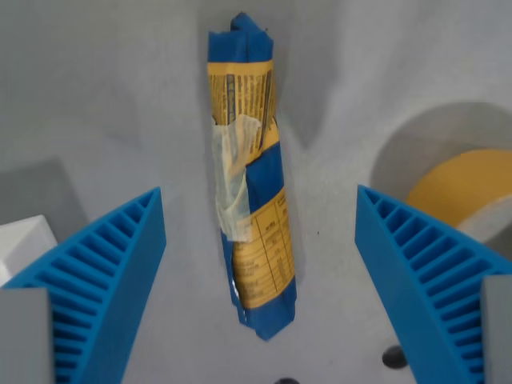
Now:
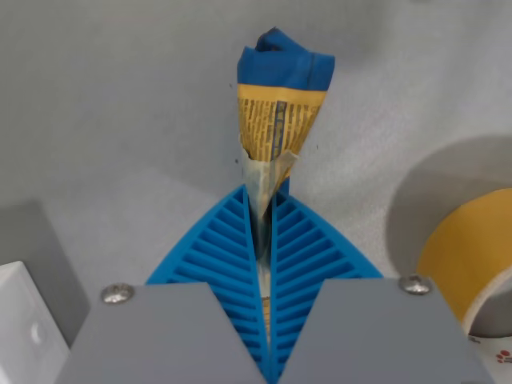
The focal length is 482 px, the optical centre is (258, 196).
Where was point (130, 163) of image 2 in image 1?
[140, 126]
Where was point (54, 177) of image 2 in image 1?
[72, 138]
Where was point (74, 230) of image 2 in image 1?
[90, 188]
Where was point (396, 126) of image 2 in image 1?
[379, 92]
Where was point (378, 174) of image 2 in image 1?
[362, 136]
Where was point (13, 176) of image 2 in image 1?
[35, 137]
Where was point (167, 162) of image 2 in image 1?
[173, 125]
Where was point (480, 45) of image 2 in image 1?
[453, 18]
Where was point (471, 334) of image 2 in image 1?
hidden
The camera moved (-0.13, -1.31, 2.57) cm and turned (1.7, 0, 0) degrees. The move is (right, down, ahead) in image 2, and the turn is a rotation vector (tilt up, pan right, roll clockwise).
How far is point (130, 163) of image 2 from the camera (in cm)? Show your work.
Same point in image 1: (140, 126)
Lens distortion: small
Corrected for the turn = (140, 126) rotated by (-1.7, 0, 0) degrees = (140, 141)
Disparity in y = 141 - 163 = -22 px
Pixels from centre = 141 - 196 = -55 px
Depth = (focal length × move down - pixels from centre × move ahead) / disparity = (482 × (-1.31) - (-55) × 2.57) / (-22) = (-631.42 - (-141.35)) / (-22) = -490.07 / (-22) = 22.3 cm
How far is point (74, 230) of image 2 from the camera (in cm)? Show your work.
Same point in image 1: (90, 188)
Lens distortion: small
Corrected for the turn = (90, 188) rotated by (-1.7, 0, 0) degrees = (90, 202)
Disparity in y = 202 - 230 = -28 px
Pixels from centre = 202 - 196 = 6 px
Depth = (focal length × move down - pixels from centre × move ahead) / disparity = (482 × (-1.31) - 6 × 2.57) / (-28) = (-631.42 - 15.42) / (-28) = -646.84 / (-28) = 23.1 cm
